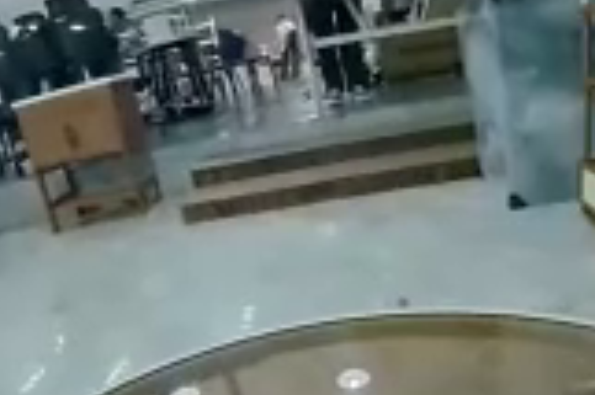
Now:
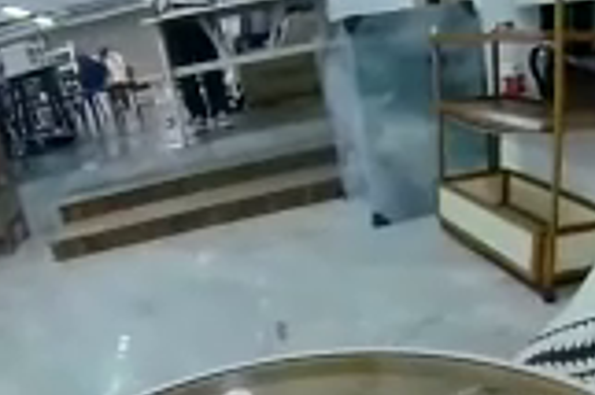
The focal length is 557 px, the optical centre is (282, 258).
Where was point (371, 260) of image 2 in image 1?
[505, 241]
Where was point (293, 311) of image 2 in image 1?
[419, 287]
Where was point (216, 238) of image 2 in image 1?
[345, 210]
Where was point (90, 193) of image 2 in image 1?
[222, 160]
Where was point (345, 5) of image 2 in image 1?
out of view
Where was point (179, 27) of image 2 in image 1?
out of view
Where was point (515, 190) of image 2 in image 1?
out of view
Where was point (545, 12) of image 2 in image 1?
out of view
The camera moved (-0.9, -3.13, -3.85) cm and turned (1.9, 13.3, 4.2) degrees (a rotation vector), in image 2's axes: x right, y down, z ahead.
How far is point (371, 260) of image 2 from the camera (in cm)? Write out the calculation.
Match in image 1: (505, 241)
Lens distortion: too large to triangulate
Depth by eye ≈ 182.7 cm
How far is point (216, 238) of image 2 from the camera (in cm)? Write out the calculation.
Match in image 1: (345, 210)
Lens distortion: small
With the camera's turn undone = (345, 210) rotated by (-1.9, -13.3, -4.2) degrees = (212, 229)
Disparity in y = 229 − 238 = -9 px, too small to triangulate
Depth by eye ≈ 233.0 cm
